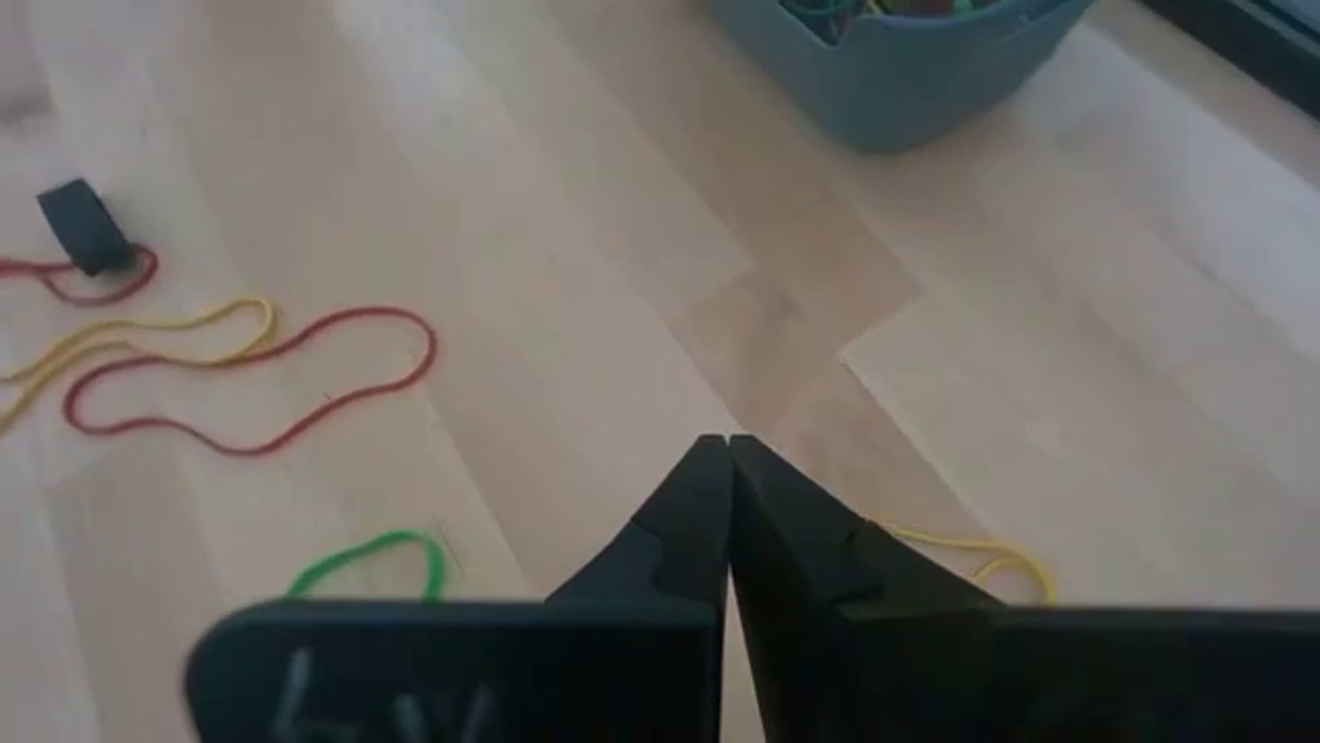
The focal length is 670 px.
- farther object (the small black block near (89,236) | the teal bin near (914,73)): The small black block.
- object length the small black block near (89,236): 2 inches.
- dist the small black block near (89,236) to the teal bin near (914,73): 13 inches.
